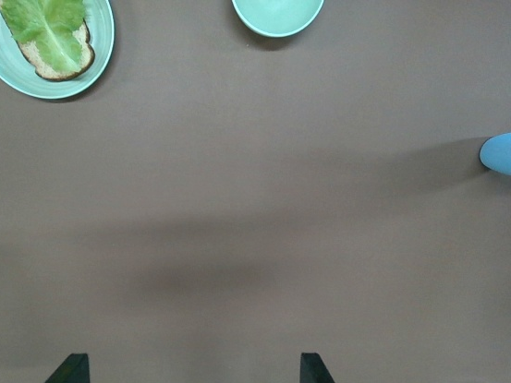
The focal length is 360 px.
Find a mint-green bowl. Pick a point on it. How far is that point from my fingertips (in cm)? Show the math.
Where the fingertips would meet: at (195, 360), depth: about 16.4 cm
Mint-green bowl: at (269, 17), depth: about 52.3 cm
Forward = object depth - fingertip depth = 52.3 - 16.4 = 35.9 cm
Right of the fingertips: about 8.5 cm
Down from the fingertips: about -36.8 cm
Straight-line distance = sqrt(forward^2 + right^2 + down^2) = sqrt(35.9^2 + 8.5^2 + (-36.8)^2) = 52.1 cm
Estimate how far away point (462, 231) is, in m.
0.643
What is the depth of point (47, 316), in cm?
64.1
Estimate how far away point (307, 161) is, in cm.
59.7
